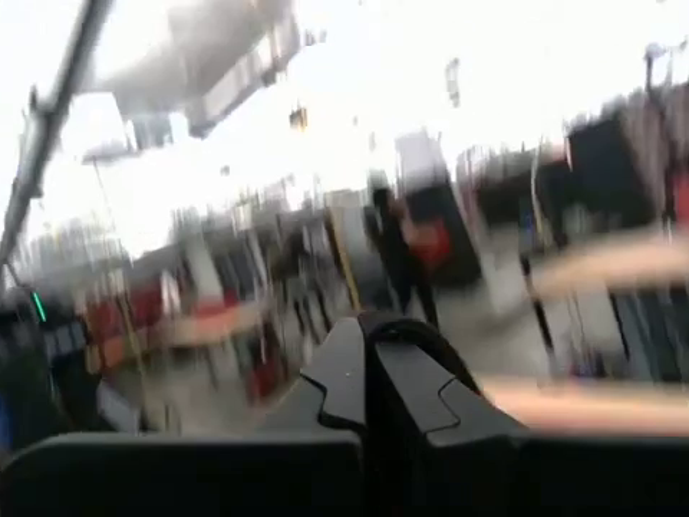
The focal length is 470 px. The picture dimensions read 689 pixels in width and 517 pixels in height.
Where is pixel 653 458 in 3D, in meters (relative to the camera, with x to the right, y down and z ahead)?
(0.023, 0.015, 0.035)

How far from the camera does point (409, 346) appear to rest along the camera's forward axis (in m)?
0.088

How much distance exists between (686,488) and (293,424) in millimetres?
40

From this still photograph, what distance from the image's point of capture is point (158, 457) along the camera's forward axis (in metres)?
0.033

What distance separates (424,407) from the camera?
0.066m

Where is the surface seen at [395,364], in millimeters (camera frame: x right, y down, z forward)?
(8, 18, 80)

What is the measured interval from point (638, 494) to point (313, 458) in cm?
2.5

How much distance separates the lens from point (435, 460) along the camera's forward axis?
5.7 cm

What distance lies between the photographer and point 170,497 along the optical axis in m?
0.034

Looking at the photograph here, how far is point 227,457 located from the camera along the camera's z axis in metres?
0.033

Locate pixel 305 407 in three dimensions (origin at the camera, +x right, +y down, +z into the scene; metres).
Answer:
(-0.006, 0.021, 0.064)

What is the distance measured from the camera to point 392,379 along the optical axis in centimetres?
7.5

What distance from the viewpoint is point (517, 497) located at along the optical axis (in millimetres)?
40

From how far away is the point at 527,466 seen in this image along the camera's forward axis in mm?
38
